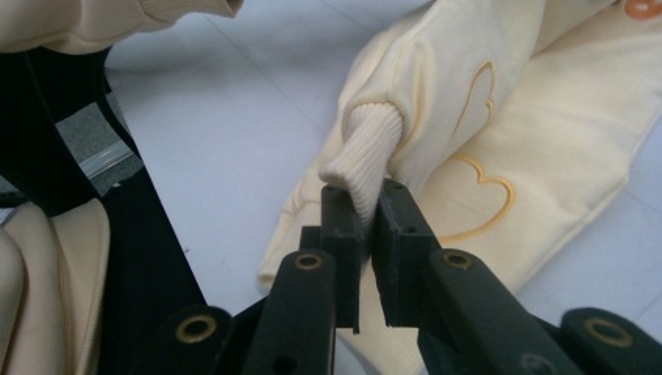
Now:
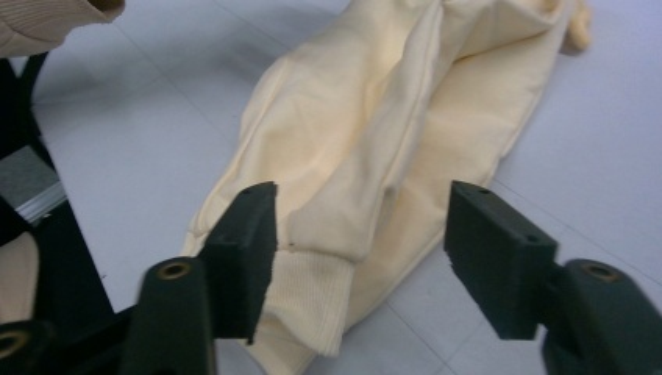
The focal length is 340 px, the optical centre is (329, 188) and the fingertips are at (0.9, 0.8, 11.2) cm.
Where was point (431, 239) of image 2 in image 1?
[556, 244]
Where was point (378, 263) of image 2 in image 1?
[497, 264]
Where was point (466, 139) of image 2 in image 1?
[590, 139]
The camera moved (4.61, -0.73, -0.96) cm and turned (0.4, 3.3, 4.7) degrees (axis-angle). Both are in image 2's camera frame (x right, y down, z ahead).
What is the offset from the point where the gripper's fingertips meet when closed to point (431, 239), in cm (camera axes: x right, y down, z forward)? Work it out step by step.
Same point in image 1: (556, 244)
Lens distortion: small
With the camera's turn undone = (556, 244) rotated by (-0.4, -3.3, -4.7) degrees = (533, 227)
Disparity in x = 533 - 431 = 102 px
Pixels from centre = 533 - 329 = 204 px
Depth = (focal length × move right - pixels from centre × move ahead) / disparity = (340 × 4.61 - 204 × (-0.96)) / 102 = (1567.4 - (-195.84)) / 102 = 1763.24 / 102 = 17.3 cm
Right of the camera = (x - centre x) × depth / focal length = (431 - 329) × 17.3 / 340 = 5.2 cm
Down from the camera = (y - centre y) × depth / focal length = (239 - 188) × 17.3 / 340 = 2.6 cm
Offset = (right, down, depth) - fingertips = (5.2, 2.6, 17.3) - (0.9, 0.8, 11.2) = (4.3, 1.8, 6.1) cm
Between the fingers? no
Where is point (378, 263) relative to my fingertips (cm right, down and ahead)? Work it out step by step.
Same point in image 1: (497, 264)
Lens distortion: small
With the camera's turn undone = (497, 264) rotated by (-0.4, -3.3, -4.7) degrees = (479, 252)
Disparity in x = 479 - 378 = 101 px
Pixels from centre = 479 - 329 = 150 px
Depth = (focal length × move right - pixels from centre × move ahead) / disparity = (340 × 4.61 - 150 × (-0.96)) / 101 = (1567.4 - (-144)) / 101 = 1711.4 / 101 = 16.9 cm
Right of the camera = (x - centre x) × depth / focal length = (378 - 329) × 16.9 / 340 = 2.4 cm
Down from the camera = (y - centre y) × depth / focal length = (263 - 188) × 16.9 / 340 = 3.7 cm
Offset = (right, down, depth) - fingertips = (2.4, 3.7, 16.9) - (0.9, 0.8, 11.2) = (1.5, 2.9, 5.7) cm
Between the fingers? no
